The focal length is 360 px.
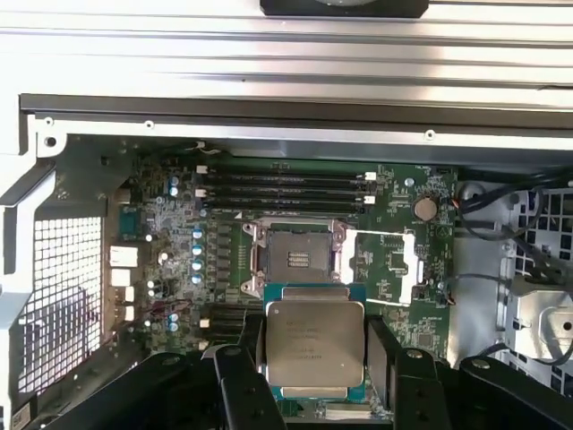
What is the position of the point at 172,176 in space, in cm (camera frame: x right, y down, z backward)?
(-10.5, -3.9, -32.3)

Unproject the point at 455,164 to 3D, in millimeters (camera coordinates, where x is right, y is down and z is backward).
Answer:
(151, -49, -317)

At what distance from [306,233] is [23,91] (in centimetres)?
22.3

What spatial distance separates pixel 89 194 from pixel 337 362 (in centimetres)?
19.7

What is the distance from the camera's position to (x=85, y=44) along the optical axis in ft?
0.56

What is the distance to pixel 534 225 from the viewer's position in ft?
1.01

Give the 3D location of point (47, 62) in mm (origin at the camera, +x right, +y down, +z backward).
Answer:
(-118, -77, -172)

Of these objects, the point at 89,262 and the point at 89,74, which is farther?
the point at 89,262

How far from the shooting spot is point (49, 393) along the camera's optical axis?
0.746ft

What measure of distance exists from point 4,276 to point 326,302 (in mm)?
175

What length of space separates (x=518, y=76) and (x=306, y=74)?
103 mm

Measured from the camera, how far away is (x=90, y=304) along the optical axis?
0.28 meters

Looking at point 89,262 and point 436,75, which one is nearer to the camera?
point 436,75

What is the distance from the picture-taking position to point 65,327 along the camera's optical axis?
24.5 cm

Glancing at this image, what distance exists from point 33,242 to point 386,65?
209 millimetres

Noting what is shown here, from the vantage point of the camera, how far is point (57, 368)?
23.6cm

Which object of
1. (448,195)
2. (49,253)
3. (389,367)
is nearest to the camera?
(389,367)

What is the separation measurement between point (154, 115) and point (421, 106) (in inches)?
5.18

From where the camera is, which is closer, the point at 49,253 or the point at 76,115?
the point at 76,115

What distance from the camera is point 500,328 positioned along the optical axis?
34.7 cm

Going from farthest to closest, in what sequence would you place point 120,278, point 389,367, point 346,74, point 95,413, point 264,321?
point 120,278
point 346,74
point 264,321
point 389,367
point 95,413

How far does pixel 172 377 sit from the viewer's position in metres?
0.10

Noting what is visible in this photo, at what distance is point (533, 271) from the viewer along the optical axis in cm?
29.5
